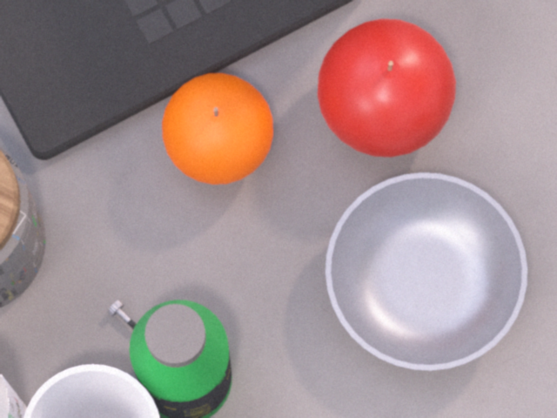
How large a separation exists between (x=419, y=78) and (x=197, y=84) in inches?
4.87

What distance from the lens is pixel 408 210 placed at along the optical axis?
1182 millimetres

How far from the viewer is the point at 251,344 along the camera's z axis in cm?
117.3

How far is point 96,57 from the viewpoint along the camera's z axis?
120.1cm

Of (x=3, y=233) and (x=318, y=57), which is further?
(x=318, y=57)

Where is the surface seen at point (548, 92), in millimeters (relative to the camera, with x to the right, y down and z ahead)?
(158, -68, 1209)

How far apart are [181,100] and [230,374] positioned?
0.155 metres

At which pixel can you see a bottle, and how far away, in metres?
(182, 359), 1.028 metres

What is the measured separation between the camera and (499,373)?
1170 millimetres

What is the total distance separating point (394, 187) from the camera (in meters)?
1.169

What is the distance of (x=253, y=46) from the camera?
1.204 m

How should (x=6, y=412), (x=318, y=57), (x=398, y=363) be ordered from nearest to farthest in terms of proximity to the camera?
1. (x=6, y=412)
2. (x=398, y=363)
3. (x=318, y=57)

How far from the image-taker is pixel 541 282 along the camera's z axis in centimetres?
118.2

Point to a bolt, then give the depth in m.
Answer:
(121, 313), 1.170 m

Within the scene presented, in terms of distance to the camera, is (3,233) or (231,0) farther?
(231,0)

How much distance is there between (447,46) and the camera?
1.216 meters

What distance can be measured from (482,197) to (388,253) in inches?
2.52

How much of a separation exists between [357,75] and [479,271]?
136mm

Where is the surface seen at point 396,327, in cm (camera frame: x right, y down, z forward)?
(6.7, 6.7, 117.1)
